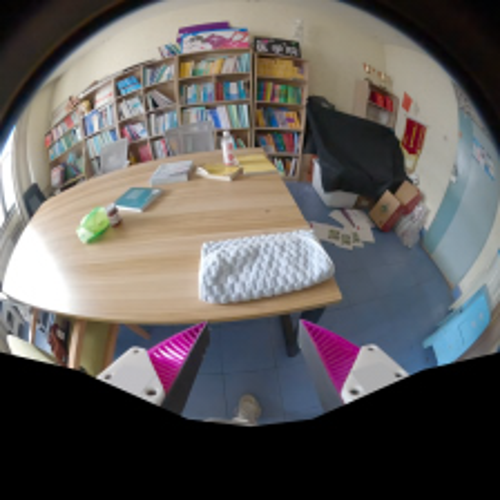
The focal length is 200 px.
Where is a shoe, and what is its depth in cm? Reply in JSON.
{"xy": [246, 409], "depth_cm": 66.6}
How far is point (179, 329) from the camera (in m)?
1.118
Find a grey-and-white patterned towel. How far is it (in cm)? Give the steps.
Pixel: (266, 266)
Edges: (198, 275), (329, 257)
Apparent size = sqrt((329 - 198)^2 + (275 - 257)^2) = 132 px
Actual size ≈ 34.1 cm
Depth = focal length * actual size / apparent size = 200 * 34.1 / 132 = 51.7 cm
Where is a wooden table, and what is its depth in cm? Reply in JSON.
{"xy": [135, 257], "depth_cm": 56.6}
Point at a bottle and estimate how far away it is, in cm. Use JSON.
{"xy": [226, 150], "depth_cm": 93.9}
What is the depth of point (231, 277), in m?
0.477
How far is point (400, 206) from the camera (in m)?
1.509
